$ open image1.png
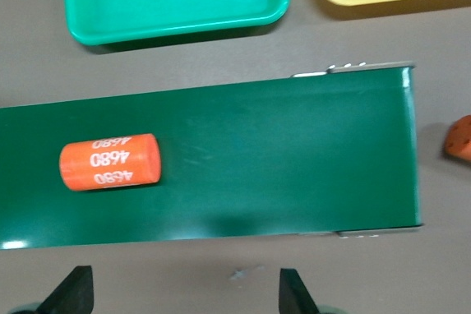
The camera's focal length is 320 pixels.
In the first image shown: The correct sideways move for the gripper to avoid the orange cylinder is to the right.
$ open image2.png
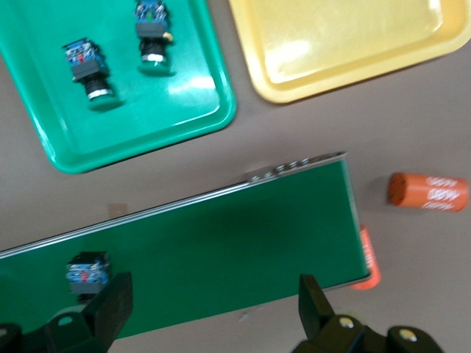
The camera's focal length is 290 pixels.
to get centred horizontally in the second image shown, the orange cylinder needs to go left.
